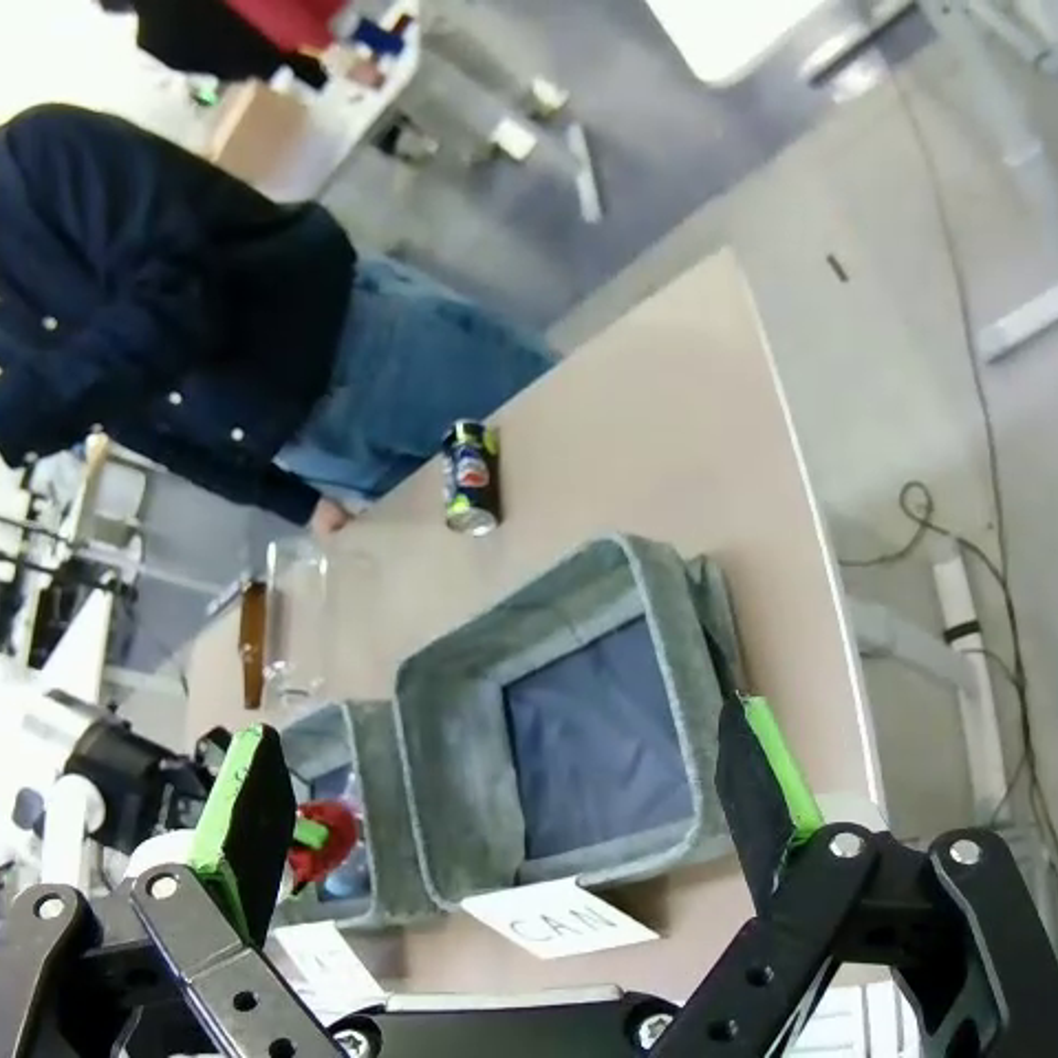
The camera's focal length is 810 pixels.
Verify: width of the black can at <470, 477> > 3.7 cm? (yes/no) yes
what is distance between the basket at <651, 578> and the person at <168, 289>
Use centimetres. Digits only. 54
How long would the black can at <470, 477> be if I held it up to a ruler? Use centimetres. Digits only. 12
Estimate the camera's range to the basket at <651, 578>. Use centimetres. Digits only. 51
